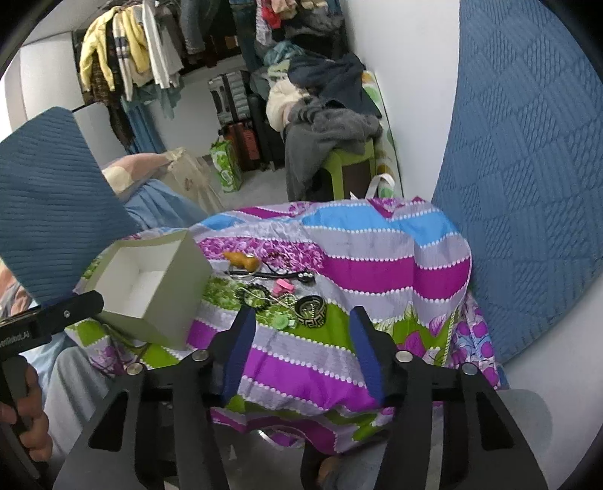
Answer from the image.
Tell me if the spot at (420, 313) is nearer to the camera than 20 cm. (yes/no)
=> no
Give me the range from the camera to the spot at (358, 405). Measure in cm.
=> 24 cm
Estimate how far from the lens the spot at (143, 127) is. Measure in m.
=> 1.82 m
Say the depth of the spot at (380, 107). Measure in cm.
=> 81 cm
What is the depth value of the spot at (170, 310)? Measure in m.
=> 0.30 m
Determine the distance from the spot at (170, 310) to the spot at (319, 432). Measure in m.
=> 0.34 m
